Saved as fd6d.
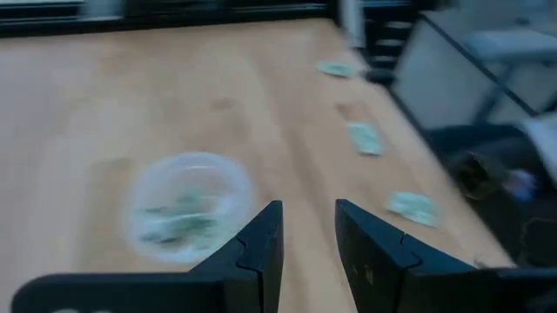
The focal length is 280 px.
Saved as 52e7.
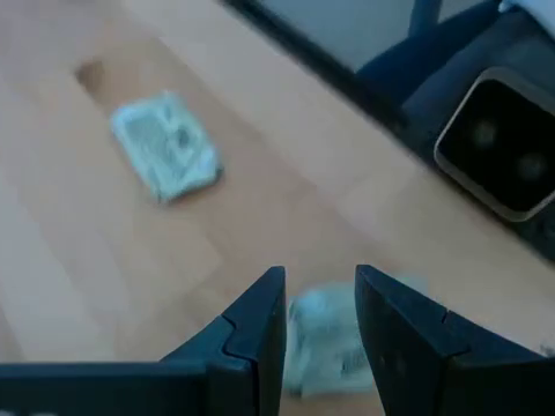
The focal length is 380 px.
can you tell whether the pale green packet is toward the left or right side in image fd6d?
Right
